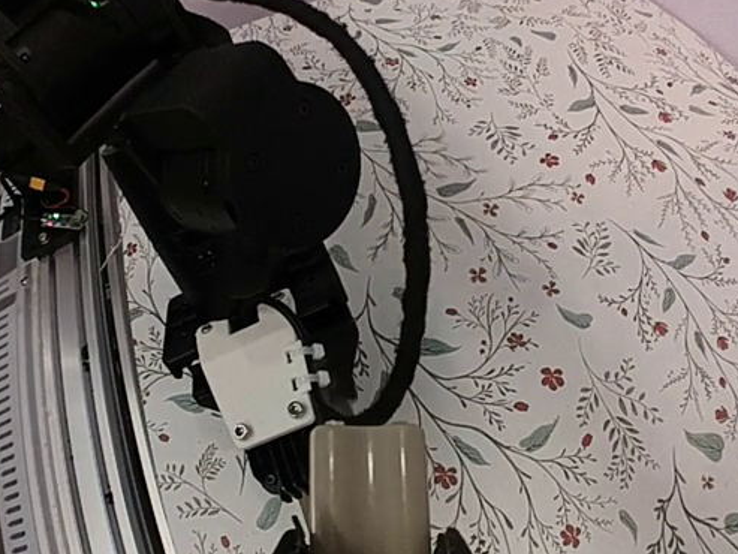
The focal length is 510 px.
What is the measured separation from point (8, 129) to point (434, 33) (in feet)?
1.50

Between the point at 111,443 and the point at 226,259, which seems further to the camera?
the point at 111,443

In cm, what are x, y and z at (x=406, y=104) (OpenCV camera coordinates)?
(3.6, -16.8, 47.6)

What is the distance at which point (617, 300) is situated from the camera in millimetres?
343

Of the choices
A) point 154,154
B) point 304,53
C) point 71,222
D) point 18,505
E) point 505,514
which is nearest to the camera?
point 154,154

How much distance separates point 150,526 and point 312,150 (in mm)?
282

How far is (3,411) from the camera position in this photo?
351mm

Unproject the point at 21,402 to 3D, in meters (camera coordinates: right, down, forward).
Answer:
(-0.293, 0.104, 0.353)

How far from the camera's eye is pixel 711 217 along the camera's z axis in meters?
0.37

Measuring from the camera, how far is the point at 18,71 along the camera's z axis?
0.15 metres

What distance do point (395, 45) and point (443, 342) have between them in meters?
0.36

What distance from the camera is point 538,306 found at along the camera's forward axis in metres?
0.35

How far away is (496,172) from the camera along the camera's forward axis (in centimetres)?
41.7

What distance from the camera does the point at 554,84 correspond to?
18.56 inches

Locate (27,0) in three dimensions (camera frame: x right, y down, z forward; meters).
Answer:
(-0.132, -0.108, 0.148)

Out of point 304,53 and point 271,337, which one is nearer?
point 271,337

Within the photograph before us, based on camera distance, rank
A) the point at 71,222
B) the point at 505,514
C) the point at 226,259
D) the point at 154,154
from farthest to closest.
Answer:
the point at 71,222 > the point at 505,514 > the point at 226,259 > the point at 154,154

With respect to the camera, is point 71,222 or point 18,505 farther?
point 71,222

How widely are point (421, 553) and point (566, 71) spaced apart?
51.6 centimetres

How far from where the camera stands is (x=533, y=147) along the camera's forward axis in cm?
42.8

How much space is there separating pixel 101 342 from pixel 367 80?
0.35 meters

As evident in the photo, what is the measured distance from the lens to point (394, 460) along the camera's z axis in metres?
0.10

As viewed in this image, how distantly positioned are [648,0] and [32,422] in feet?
2.78
